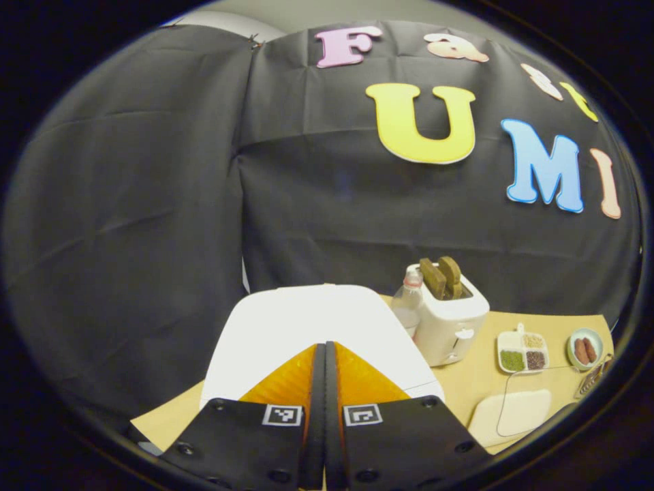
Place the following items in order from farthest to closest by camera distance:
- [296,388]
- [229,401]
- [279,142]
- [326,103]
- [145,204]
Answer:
1. [279,142]
2. [326,103]
3. [145,204]
4. [296,388]
5. [229,401]

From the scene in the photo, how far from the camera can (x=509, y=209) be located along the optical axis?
47.6 centimetres

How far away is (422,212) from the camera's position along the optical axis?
0.605 metres

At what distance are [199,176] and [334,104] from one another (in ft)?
1.785

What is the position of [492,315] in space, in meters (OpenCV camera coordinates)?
(0.530, 0.251, 0.515)

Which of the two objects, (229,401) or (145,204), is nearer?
(229,401)

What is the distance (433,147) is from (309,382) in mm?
686

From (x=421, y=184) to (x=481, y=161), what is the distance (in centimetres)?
22.0

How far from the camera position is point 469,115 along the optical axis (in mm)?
445

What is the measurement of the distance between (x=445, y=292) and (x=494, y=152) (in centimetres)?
50.2

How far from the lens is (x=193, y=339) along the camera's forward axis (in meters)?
0.664

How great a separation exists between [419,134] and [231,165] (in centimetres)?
68.7

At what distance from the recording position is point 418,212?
2.000 feet

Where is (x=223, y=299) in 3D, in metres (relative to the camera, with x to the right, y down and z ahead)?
(-0.417, 0.243, 0.779)

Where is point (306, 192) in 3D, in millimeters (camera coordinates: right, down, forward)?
(-69, -208, 731)

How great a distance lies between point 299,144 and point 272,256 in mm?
509

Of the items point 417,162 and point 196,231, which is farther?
point 196,231

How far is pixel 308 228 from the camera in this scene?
30.41 inches

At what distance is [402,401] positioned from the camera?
0.066m

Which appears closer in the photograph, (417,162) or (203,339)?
(417,162)

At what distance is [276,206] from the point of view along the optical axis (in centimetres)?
79.3

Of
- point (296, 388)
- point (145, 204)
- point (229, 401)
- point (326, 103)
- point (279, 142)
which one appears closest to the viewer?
point (229, 401)

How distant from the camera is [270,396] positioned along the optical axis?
80 millimetres
